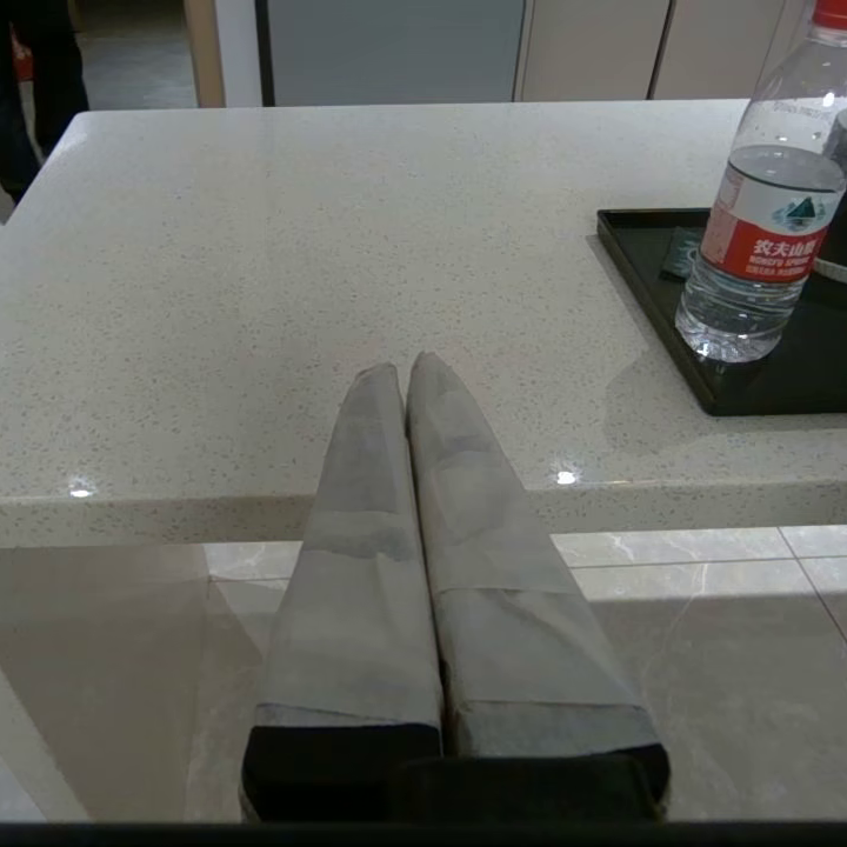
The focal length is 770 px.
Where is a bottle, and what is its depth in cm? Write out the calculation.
Pixel: (768, 213)
Edge pixels: (728, 152), (843, 198)
Apparent size = √((843 - 728)² + (198 - 152)²) = 124 px
True size ≈ 6.6 cm
Depth = focal length × true size / apparent size = 770 × 6.6 / 124 = 41.0 cm
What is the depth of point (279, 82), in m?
2.046
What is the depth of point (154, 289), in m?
0.586
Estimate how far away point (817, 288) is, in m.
0.575
